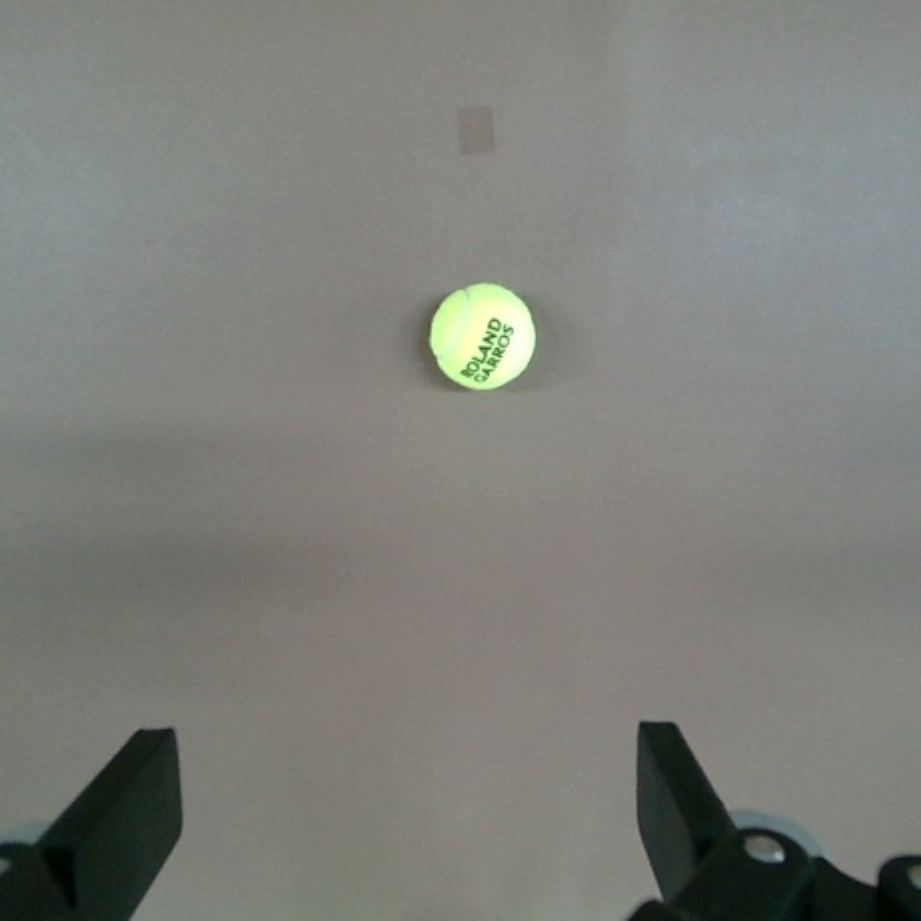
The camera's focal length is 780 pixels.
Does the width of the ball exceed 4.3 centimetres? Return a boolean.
true
